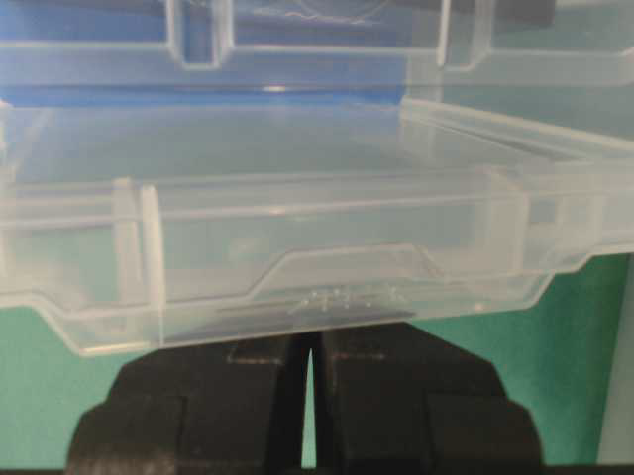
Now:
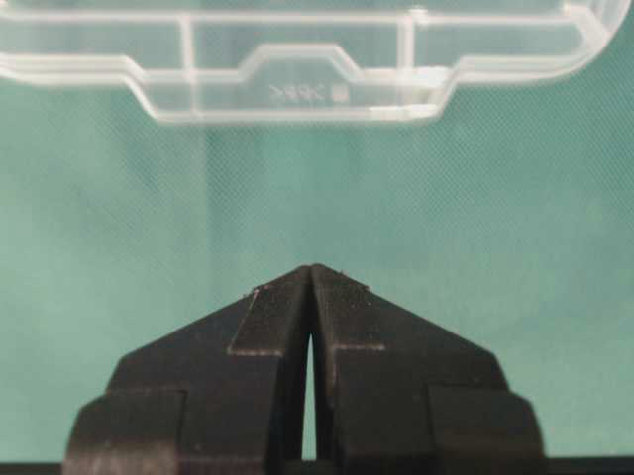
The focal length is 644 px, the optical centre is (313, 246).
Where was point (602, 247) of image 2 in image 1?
out of view
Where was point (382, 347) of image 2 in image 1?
on the gripper
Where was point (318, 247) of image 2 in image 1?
out of view
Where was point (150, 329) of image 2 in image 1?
out of view
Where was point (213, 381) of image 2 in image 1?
on the gripper
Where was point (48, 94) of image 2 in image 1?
out of view
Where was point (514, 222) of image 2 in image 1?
out of view
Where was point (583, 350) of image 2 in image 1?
out of view
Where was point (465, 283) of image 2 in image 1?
out of view
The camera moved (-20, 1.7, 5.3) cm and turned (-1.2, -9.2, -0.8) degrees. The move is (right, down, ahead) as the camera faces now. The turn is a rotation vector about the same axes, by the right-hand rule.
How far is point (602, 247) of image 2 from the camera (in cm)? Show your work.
In image 1: out of view, so can't triangulate
Depth: about 20.3 cm
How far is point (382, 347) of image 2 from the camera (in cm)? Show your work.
In image 1: it moves with the camera, so can't triangulate
Depth: about 9.1 cm
